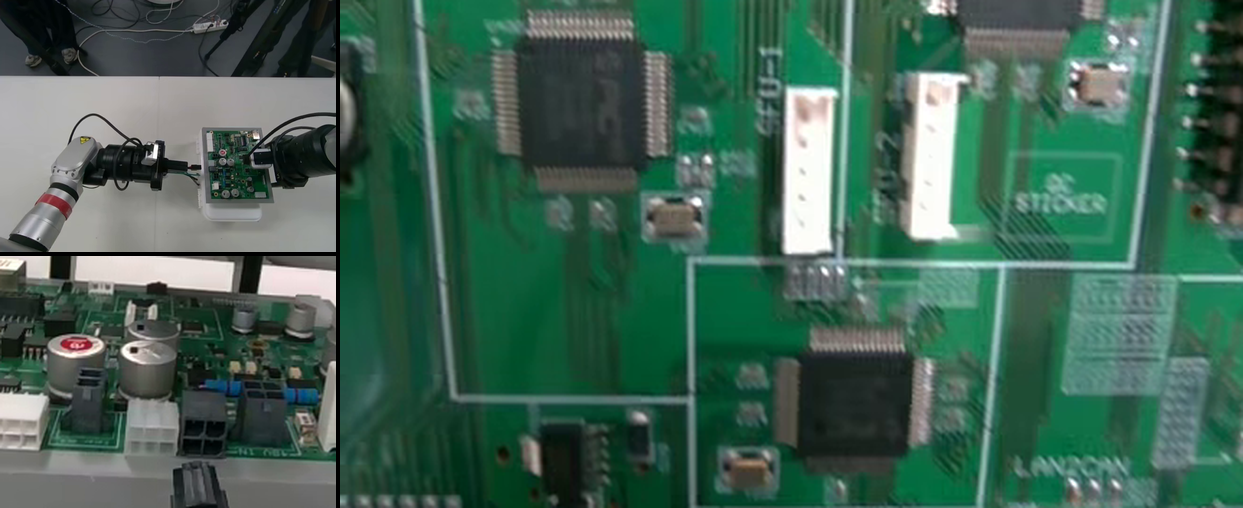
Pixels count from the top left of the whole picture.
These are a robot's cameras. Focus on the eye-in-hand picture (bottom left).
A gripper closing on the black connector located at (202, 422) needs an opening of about 0.013 m.
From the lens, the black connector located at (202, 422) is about 0.156 m away.
